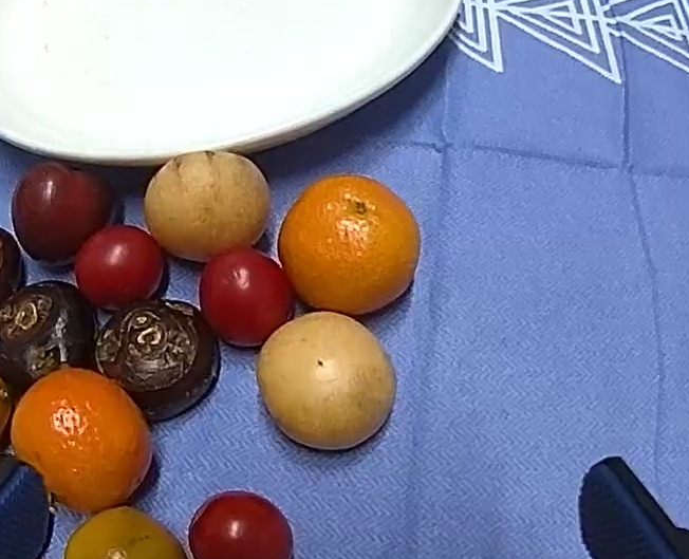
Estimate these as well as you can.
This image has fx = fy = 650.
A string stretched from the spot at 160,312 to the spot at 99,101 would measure 11.9 cm.
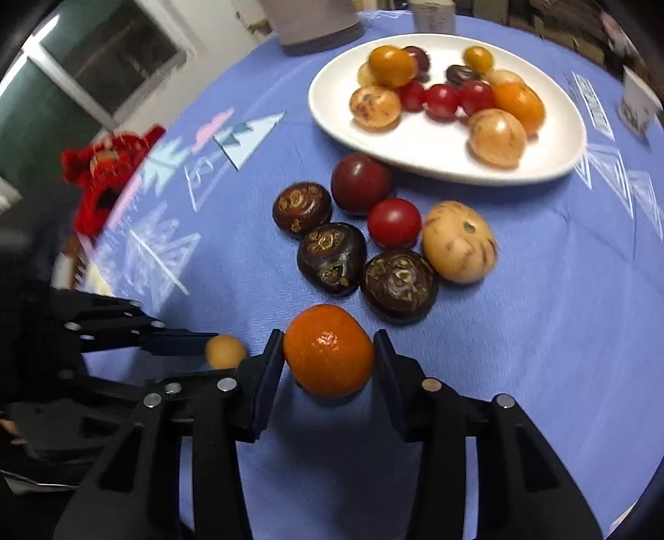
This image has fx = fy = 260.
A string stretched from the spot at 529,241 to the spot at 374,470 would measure 17.0 cm.
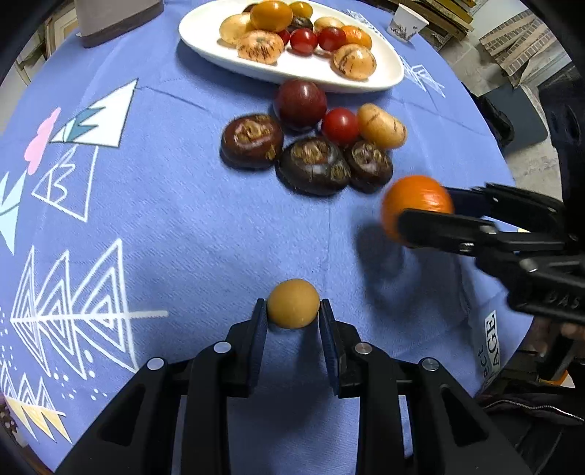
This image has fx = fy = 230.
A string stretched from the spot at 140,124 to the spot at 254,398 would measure 21.6 cm.
